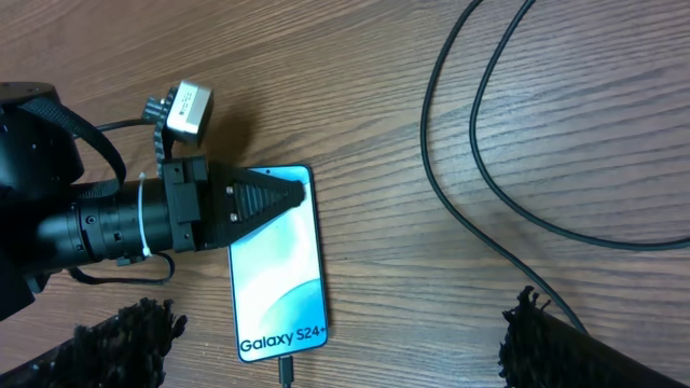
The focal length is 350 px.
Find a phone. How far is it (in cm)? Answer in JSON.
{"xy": [274, 257], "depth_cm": 30.6}
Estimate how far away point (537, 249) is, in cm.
25.3
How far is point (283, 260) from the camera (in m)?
0.307
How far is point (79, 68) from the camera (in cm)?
44.7
